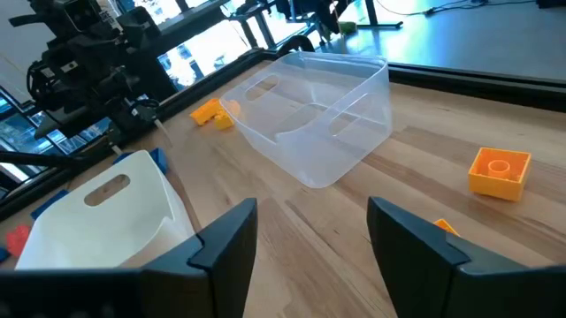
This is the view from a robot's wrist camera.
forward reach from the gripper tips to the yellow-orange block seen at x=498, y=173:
4 in
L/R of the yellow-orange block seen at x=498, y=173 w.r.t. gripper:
right
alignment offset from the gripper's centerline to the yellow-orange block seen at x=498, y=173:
6 in right, then 1 in down
